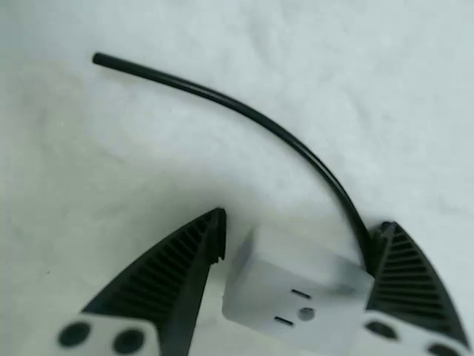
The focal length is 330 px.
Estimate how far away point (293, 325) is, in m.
0.11
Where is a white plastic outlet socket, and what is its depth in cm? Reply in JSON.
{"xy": [293, 291], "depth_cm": 10.6}
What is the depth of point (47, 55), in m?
0.11
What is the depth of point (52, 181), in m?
0.12
